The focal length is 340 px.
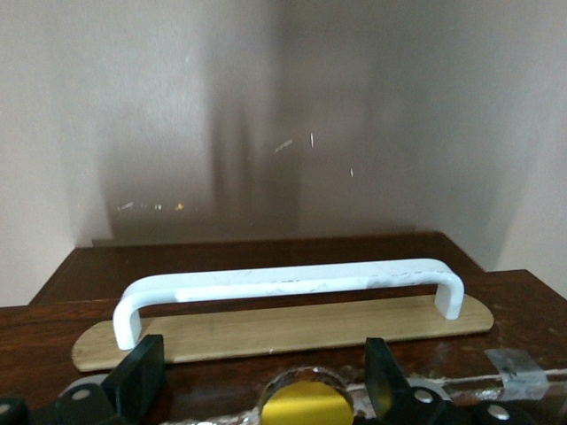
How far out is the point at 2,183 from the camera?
26.7 cm

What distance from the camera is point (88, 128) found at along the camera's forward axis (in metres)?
0.258

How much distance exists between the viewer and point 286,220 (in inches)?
12.38

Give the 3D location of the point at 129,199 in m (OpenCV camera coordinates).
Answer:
(-0.131, -0.014, 0.286)

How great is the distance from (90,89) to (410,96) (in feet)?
0.807

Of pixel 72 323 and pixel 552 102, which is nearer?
pixel 72 323

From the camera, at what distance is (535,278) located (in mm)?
229

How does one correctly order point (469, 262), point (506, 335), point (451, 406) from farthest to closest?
point (469, 262)
point (506, 335)
point (451, 406)

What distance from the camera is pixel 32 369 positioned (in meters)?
0.159

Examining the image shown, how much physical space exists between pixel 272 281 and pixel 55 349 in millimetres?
116

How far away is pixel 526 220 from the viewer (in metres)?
0.352

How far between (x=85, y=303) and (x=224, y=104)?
16.7 cm

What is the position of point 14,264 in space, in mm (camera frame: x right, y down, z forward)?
(-238, 42, 298)

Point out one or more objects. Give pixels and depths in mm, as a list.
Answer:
- white bar handle (292, 282): 151 mm

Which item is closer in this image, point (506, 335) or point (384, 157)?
point (506, 335)

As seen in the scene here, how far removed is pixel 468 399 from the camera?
14.9cm

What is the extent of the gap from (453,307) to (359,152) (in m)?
0.158

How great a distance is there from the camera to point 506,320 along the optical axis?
19.1 cm
